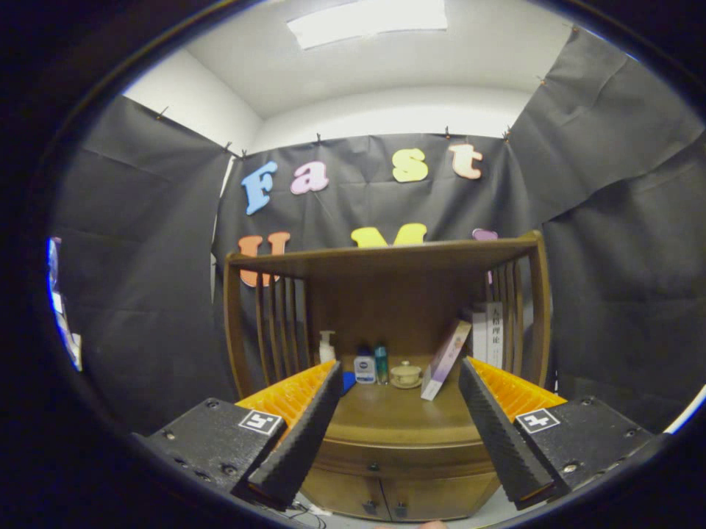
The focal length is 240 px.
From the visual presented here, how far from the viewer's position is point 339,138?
4.387 ft

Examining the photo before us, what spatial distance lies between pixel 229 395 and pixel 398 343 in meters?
1.036

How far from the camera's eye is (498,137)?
4.133ft

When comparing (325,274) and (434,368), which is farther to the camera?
(325,274)

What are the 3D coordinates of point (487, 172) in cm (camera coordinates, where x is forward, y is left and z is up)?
(108.2, -72.4, 61.3)

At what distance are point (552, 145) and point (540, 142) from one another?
0.131 metres

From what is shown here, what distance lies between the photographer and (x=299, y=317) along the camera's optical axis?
69.8 centimetres

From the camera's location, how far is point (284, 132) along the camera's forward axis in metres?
1.891

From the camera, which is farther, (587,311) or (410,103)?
(410,103)

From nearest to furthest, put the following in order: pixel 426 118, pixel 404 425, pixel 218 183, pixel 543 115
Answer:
1. pixel 404 425
2. pixel 543 115
3. pixel 218 183
4. pixel 426 118

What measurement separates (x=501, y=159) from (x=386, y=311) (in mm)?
1256

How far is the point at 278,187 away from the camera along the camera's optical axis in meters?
1.240

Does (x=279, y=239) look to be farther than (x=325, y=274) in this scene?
Yes

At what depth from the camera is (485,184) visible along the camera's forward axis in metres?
1.058

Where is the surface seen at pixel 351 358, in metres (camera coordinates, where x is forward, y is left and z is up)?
(0.666, 0.017, -0.325)

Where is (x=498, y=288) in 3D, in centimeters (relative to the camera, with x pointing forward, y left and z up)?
(45.7, -32.4, -6.2)

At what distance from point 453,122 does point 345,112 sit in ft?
3.238

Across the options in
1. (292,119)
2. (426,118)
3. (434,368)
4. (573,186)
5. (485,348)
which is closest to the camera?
(485,348)

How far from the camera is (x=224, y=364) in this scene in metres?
1.003

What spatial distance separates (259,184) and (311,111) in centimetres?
139.3

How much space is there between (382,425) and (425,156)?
1.398m

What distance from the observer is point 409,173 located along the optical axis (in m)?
1.151

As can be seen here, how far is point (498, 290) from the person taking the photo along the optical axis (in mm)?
461
